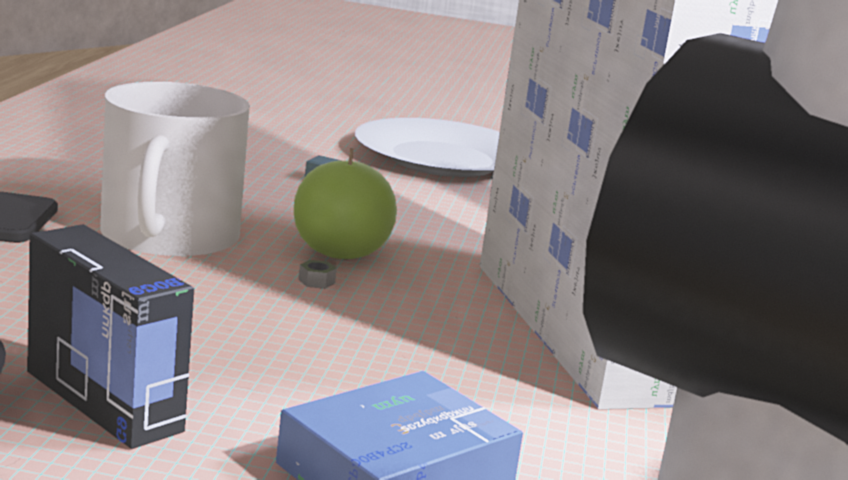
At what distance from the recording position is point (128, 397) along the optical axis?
54.1 centimetres

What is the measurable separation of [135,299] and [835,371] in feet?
1.024

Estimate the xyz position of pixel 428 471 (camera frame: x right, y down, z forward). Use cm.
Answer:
(0.2, 9.5, 51.5)

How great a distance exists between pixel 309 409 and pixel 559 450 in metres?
0.127

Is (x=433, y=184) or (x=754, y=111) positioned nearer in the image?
(x=754, y=111)

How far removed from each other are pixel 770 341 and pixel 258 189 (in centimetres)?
63.5

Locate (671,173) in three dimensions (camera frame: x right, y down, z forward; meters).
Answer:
(0.063, -0.017, 0.320)

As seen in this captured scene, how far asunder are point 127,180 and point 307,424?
0.283m

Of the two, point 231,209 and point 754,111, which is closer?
point 754,111

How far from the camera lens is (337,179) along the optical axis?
76.8 centimetres

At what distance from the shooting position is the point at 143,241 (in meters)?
0.763

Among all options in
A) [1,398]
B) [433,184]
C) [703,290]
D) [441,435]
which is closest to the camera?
[703,290]

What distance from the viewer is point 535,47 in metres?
0.728

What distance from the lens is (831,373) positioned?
30.4 cm

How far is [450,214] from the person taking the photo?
0.908 meters

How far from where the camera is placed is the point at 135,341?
1.737 ft

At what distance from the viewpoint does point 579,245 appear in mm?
665
